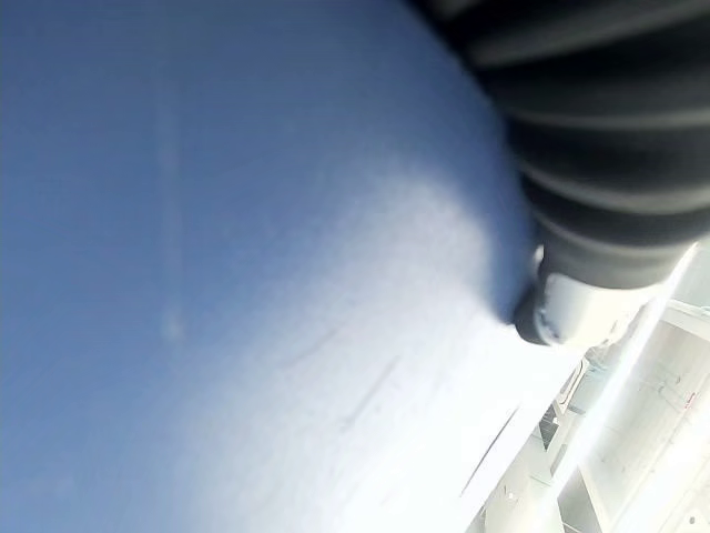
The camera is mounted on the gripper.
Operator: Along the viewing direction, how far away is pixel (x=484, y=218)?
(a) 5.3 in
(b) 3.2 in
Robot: (b)
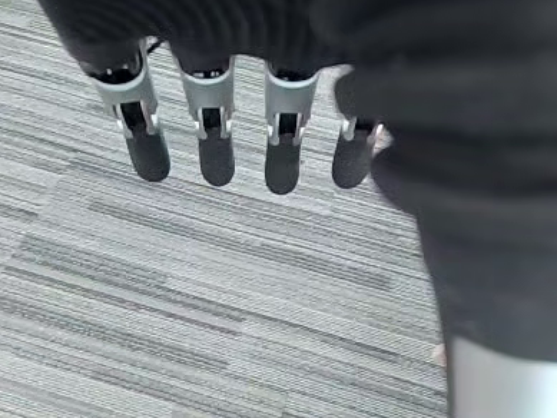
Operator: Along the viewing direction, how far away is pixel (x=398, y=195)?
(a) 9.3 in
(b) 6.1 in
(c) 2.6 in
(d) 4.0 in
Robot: (c)
